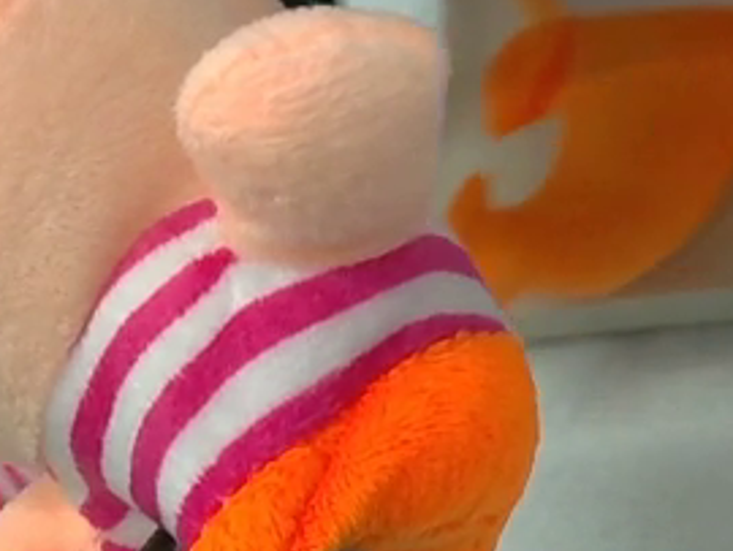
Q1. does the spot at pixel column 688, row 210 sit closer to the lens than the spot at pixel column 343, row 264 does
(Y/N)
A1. N

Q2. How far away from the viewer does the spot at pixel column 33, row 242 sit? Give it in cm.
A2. 12.8

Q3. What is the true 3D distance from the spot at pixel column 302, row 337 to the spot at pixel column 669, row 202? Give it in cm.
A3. 25.5

